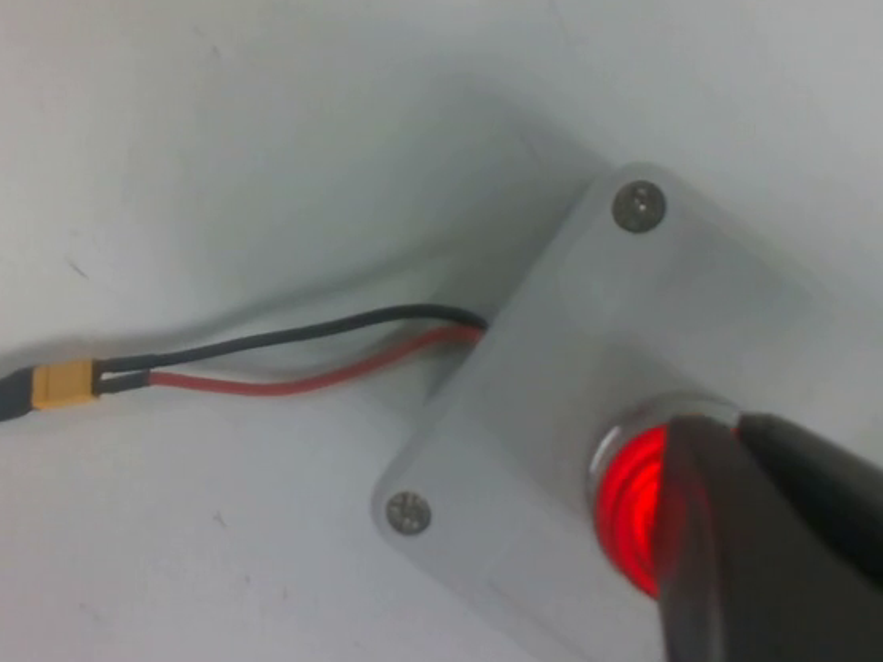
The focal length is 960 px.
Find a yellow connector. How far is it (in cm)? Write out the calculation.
Location: (66, 384)
Edge pixels: (32, 388), (91, 381)
Size in the image = sqrt((91 - 32)^2 + (388 - 381)^2) = 59 px
Actual size: about 1.5 cm
Depth = focal length * actual size / size in the image = 960 * 1.5 / 59 = 24.4 cm
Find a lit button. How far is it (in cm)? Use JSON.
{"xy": [632, 497], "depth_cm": 12.7}
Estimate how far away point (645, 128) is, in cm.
19.6
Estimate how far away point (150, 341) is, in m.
0.223
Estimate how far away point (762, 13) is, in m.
0.190
